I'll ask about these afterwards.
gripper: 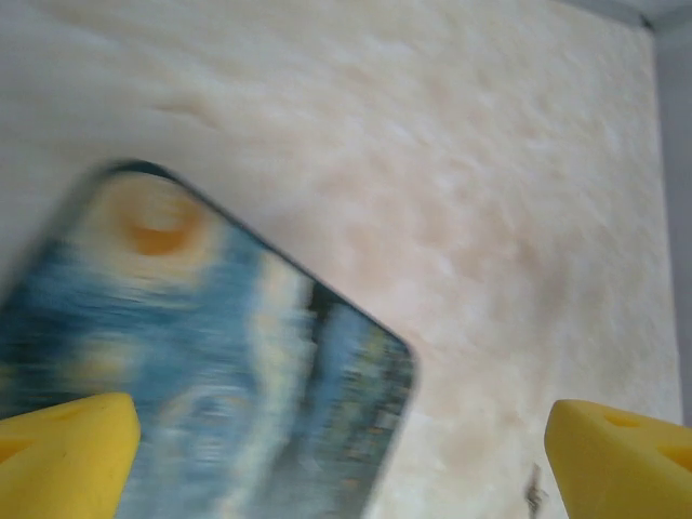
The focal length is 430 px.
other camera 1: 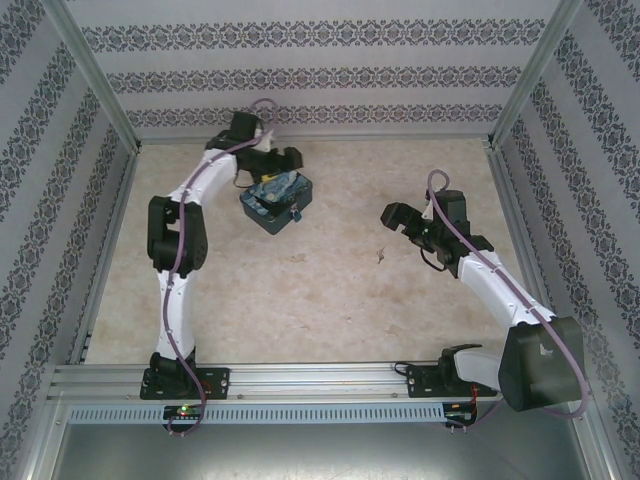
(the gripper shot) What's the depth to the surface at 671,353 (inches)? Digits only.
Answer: 21.5
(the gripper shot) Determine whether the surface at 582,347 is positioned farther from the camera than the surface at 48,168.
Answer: yes
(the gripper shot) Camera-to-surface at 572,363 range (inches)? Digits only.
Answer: 15.3
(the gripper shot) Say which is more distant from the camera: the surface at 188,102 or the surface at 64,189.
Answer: surface at 188,102
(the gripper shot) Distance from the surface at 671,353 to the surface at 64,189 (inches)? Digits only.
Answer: 26.7
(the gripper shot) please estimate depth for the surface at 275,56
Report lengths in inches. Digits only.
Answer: 8.4
